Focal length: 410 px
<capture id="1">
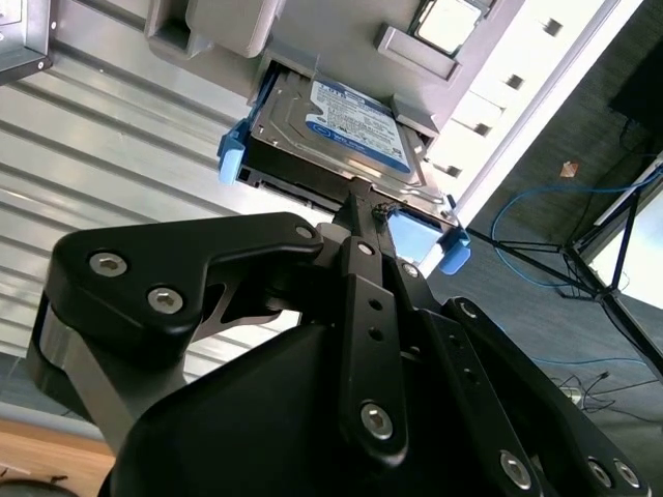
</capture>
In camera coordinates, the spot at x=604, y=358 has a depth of 1687 mm.
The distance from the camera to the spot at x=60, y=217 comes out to 367 mm.
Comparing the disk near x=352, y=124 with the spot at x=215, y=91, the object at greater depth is the spot at x=215, y=91.
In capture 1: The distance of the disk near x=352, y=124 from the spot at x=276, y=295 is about 143 mm.
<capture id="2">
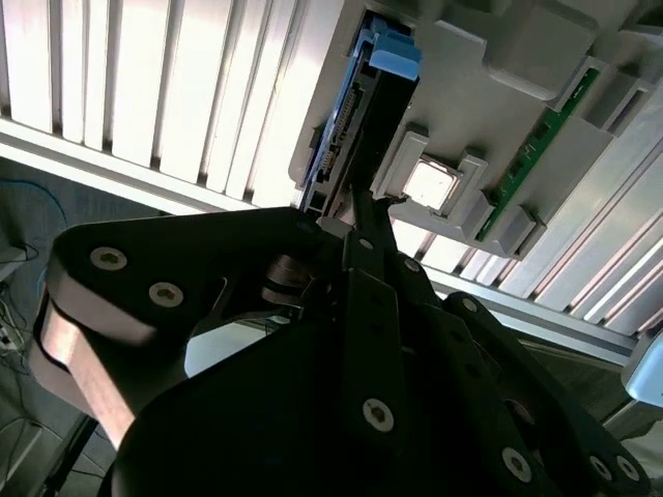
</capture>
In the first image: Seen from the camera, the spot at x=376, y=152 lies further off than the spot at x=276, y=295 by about 98 mm.
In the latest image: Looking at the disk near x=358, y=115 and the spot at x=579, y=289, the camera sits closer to the disk near x=358, y=115.
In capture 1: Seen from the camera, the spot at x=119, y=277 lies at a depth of 72 mm.
